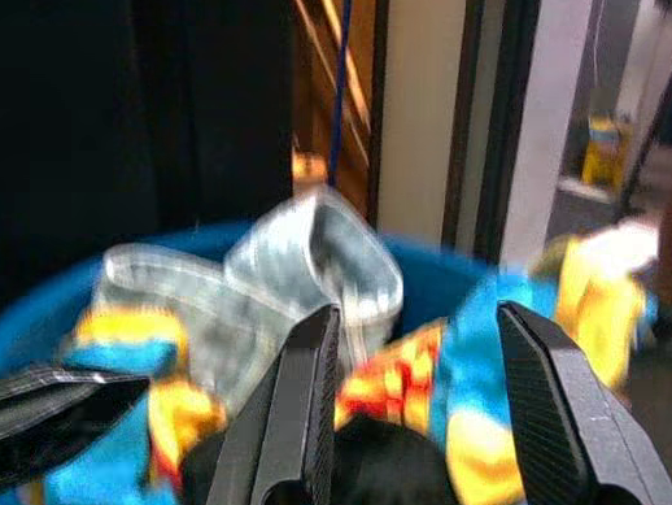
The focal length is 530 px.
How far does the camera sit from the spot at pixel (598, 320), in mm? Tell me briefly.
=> The spot at pixel (598, 320) sits about 253 mm away.
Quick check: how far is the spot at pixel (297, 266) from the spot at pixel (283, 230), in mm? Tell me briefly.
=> Approximately 29 mm.
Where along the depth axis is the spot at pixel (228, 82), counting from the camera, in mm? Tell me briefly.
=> Estimated at 424 mm.
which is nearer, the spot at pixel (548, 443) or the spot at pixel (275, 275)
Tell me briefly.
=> The spot at pixel (548, 443) is nearer.
